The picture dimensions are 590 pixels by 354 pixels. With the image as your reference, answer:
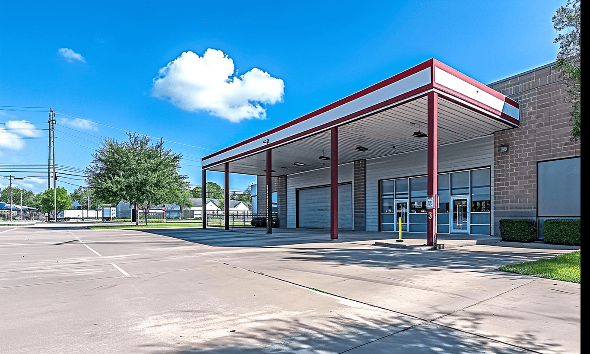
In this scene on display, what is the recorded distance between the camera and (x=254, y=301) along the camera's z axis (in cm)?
640

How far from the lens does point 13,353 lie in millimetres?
4195

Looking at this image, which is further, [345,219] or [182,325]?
[345,219]

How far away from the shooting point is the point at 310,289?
287 inches

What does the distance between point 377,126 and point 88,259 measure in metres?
14.1

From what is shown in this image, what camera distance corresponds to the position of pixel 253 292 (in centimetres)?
706

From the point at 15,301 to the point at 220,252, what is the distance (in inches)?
308

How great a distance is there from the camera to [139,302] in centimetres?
641

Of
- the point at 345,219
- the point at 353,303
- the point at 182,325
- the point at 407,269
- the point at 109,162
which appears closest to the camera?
the point at 182,325

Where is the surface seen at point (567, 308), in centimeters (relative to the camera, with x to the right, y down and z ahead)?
(416, 201, 568)

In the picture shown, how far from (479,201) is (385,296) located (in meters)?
17.1

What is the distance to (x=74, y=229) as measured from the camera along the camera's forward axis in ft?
123

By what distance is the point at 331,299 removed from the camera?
6.52 meters

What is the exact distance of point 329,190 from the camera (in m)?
34.4

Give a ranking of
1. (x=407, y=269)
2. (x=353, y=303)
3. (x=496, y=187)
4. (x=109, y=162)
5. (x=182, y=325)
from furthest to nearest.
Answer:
(x=109, y=162), (x=496, y=187), (x=407, y=269), (x=353, y=303), (x=182, y=325)

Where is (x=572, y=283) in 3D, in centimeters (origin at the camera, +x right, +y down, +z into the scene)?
(555, 214, 743)

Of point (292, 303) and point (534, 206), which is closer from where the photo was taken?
point (292, 303)

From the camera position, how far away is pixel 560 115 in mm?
16984

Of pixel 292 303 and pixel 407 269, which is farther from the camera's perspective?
pixel 407 269

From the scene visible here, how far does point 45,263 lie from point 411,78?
1435 centimetres

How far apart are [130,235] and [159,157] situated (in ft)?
56.3

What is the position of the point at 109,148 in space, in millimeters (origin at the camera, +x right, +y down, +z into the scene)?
(-20225, -3068, 40562)

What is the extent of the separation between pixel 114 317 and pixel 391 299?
444 cm
